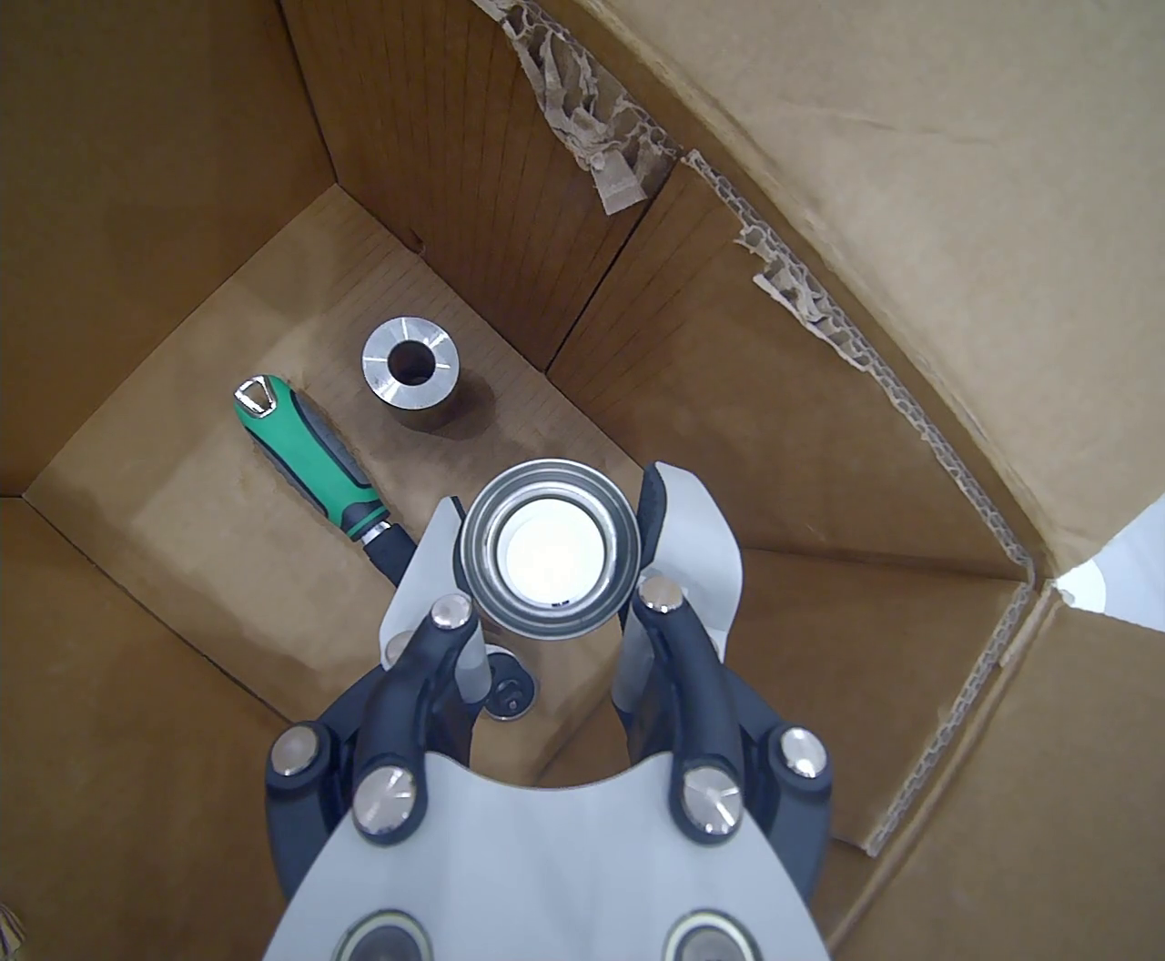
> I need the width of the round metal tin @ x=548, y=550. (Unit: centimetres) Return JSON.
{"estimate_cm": 3.8}
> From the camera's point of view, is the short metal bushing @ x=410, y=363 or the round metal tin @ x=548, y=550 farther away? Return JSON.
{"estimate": "short metal bushing"}
